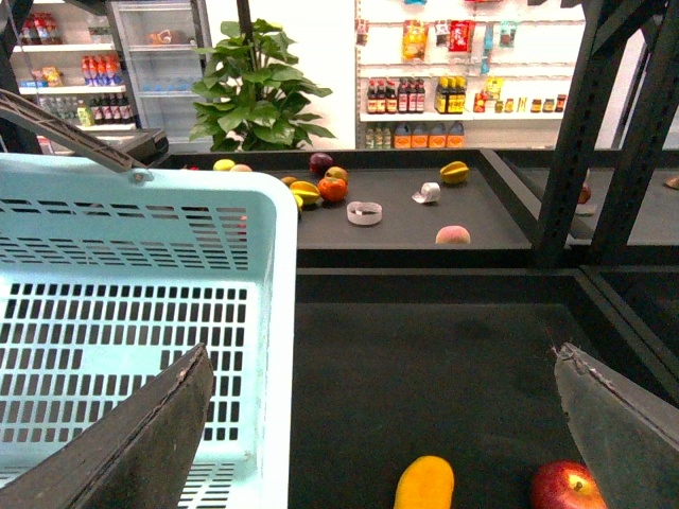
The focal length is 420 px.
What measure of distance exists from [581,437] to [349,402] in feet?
1.897

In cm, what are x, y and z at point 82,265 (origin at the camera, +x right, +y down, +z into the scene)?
(-26.9, 0.7, 43.7)

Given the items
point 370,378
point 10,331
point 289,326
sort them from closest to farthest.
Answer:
point 289,326
point 10,331
point 370,378

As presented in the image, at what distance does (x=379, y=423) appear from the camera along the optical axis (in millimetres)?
606

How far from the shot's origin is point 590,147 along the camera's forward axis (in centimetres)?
70.4

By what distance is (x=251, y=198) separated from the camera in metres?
0.317

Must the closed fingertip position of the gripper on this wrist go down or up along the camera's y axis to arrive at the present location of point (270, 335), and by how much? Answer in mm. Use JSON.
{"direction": "down", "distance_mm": 26}

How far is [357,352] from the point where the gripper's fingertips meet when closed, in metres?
0.641

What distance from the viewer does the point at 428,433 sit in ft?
1.935

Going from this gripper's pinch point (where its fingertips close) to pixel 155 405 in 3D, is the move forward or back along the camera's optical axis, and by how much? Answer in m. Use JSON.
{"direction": "back", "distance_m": 0.024}

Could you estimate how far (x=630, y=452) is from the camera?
0.251ft

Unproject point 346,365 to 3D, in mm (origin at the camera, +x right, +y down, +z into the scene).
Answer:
(10, 177, 703)

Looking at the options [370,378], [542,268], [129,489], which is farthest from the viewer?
[542,268]

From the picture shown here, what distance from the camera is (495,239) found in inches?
41.41

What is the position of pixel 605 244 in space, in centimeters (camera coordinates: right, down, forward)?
(52.1, -2.9, 82.3)

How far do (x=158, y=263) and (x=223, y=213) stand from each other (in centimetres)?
13.9

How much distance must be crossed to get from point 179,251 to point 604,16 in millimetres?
661

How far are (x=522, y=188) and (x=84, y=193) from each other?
1115 millimetres

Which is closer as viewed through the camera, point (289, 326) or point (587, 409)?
point (587, 409)

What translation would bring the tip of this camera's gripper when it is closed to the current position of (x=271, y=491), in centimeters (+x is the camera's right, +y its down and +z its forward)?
(-4.5, 10.3, 12.6)

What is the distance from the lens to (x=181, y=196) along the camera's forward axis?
317mm

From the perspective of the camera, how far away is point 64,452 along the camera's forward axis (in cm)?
6.5

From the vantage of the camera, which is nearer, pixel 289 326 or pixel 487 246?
pixel 289 326

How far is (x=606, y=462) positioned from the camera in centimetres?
8.3

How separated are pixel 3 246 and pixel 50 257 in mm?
39

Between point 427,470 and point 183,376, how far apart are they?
0.488 m

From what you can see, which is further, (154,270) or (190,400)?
(154,270)
